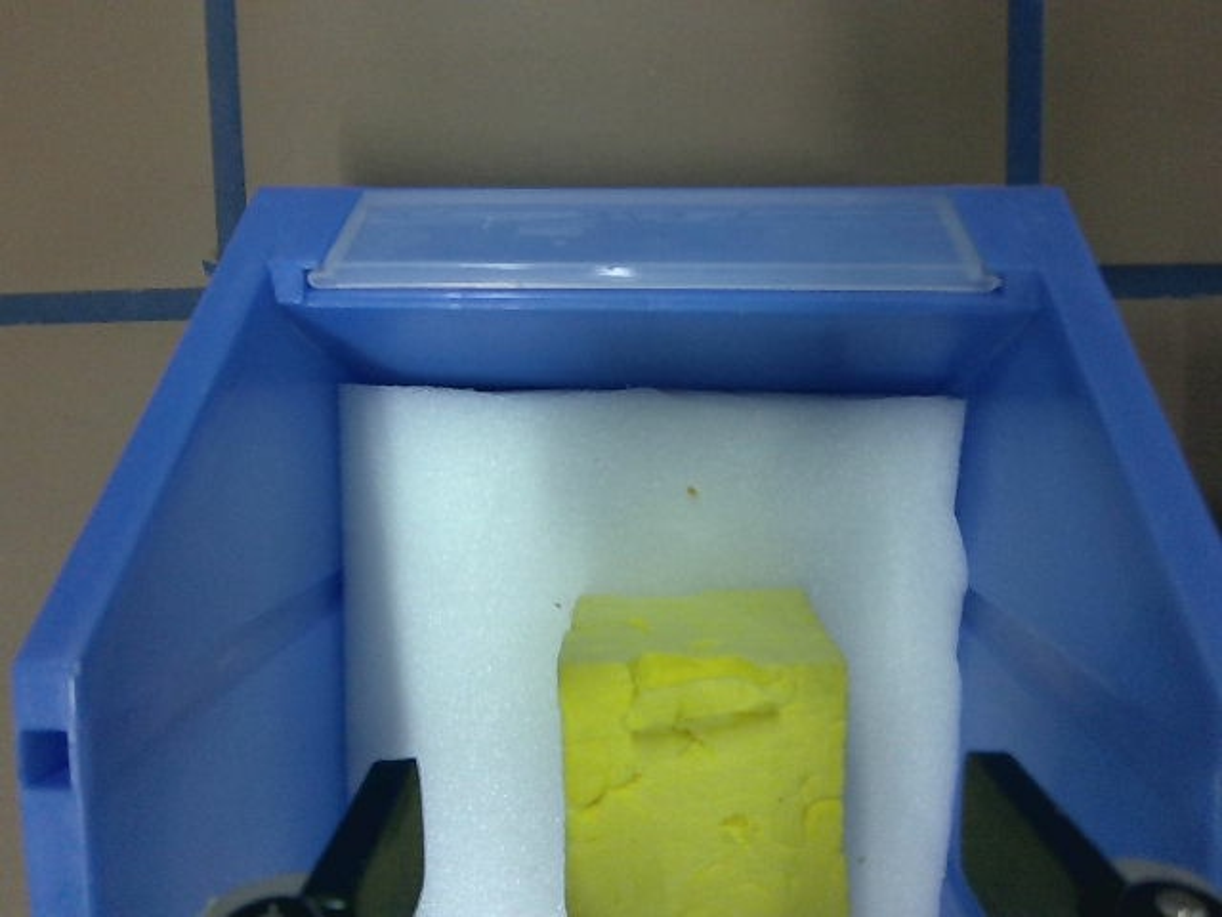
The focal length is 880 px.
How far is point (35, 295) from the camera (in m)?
0.278
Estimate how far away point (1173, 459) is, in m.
0.161
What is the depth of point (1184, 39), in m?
0.248
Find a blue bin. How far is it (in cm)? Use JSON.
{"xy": [180, 669], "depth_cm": 17.2}
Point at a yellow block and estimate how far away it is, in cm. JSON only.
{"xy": [701, 702], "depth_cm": 18.3}
